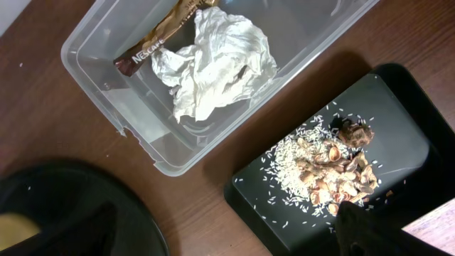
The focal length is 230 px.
Moving straight along its axis, the tool tip reaches the level of the brown wrapper after 234 millimetres.
The forward distance from the fingertips along the gripper's pointing direction to the black tray at <409, 148> is 199 millimetres.
To bring the tool in line with the black tray at <409, 148>, nudge it right.
